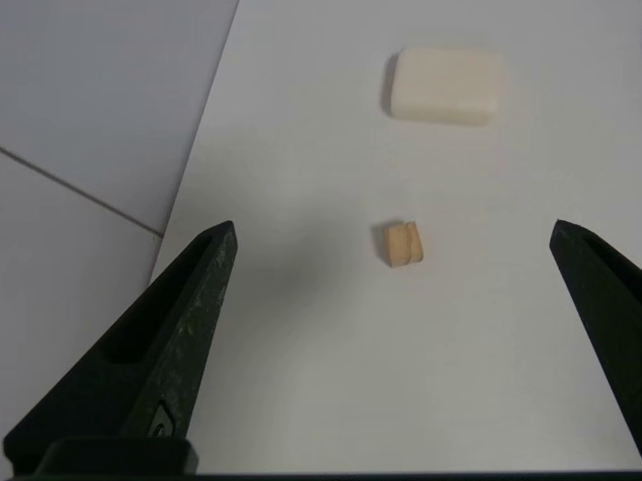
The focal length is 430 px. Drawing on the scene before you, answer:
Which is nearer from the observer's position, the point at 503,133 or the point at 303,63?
the point at 503,133

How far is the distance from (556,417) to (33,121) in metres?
0.380

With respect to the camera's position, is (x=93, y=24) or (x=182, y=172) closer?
(x=93, y=24)

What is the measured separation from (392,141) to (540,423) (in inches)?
9.40

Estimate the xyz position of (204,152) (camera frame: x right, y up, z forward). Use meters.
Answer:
(-0.102, 0.078, 0.392)

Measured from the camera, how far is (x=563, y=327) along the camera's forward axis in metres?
0.293

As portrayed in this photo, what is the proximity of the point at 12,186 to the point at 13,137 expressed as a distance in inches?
1.10

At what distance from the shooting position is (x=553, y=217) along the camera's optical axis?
31.4 cm

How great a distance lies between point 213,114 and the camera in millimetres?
402

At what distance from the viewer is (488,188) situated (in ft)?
1.085

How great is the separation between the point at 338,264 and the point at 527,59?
238 millimetres

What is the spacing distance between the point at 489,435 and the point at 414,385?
5.9cm

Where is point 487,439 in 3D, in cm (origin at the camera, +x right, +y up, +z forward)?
(11.4, -13.6, 28.5)

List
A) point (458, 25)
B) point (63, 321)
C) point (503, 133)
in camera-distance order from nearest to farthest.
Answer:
1. point (63, 321)
2. point (503, 133)
3. point (458, 25)

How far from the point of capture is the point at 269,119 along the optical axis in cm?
38.9

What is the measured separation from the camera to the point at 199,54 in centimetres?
39.4

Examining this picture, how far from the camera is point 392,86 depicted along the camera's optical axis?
373 millimetres

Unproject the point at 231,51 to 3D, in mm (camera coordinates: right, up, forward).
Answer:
(-85, 182, 418)

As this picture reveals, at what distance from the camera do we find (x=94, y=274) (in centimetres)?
33.0

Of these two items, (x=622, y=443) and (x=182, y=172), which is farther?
(x=182, y=172)

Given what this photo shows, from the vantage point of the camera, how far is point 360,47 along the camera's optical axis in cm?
39.0

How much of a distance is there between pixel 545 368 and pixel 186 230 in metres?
0.299

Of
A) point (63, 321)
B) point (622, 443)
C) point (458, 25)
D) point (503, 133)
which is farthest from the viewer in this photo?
point (458, 25)
